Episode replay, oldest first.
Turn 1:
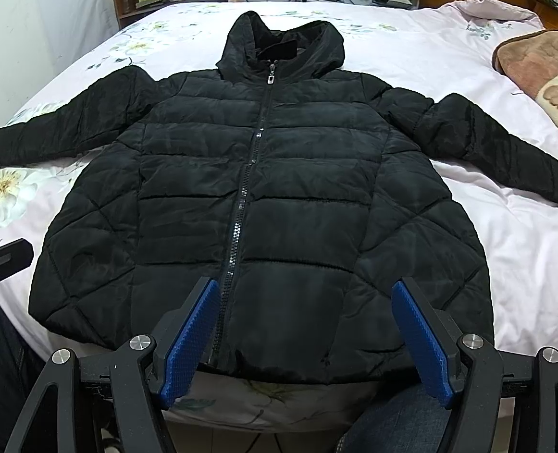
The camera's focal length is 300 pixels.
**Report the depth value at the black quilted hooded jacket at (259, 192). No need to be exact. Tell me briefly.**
That's 317 mm.

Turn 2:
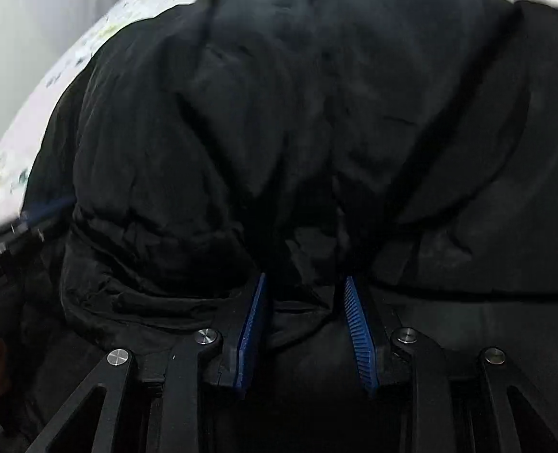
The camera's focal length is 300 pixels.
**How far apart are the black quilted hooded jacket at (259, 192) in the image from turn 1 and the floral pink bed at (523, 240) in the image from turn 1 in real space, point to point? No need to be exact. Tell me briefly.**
About 343 mm.

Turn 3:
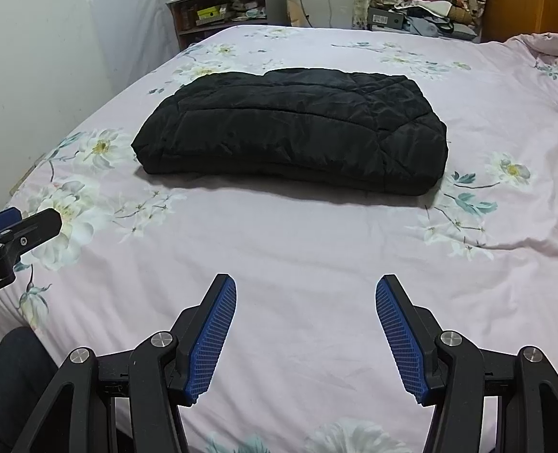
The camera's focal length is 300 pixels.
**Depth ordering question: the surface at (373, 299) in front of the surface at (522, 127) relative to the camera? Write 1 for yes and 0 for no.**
1

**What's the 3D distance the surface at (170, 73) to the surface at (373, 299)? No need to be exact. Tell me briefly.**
810 mm or so.

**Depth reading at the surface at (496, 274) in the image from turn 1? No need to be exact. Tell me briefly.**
Looks like 268 mm.

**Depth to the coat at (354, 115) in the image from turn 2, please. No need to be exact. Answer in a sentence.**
The camera is 93 mm from the coat at (354, 115) in the image from turn 2.

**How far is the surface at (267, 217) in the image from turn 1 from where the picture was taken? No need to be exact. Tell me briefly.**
Around 296 mm.

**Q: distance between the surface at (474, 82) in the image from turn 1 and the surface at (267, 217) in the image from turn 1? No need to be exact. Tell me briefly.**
Best guess: 652 mm.

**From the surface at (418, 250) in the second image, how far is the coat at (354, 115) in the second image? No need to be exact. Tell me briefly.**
Somewhere around 55 mm.

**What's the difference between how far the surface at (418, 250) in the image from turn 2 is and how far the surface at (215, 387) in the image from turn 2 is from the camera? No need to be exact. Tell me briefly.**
by 37 mm

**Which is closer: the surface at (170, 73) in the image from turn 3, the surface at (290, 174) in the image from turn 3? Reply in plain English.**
Going with the surface at (290, 174) in the image from turn 3.

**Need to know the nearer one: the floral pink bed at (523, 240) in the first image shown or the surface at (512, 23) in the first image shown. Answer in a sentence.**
The floral pink bed at (523, 240) in the first image shown is nearer.

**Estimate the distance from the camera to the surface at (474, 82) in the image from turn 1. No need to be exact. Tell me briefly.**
Depth: 551 mm.

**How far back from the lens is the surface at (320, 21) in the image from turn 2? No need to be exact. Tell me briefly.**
That's 93 mm.

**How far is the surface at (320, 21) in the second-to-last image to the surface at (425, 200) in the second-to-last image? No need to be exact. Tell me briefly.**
80 mm or so.

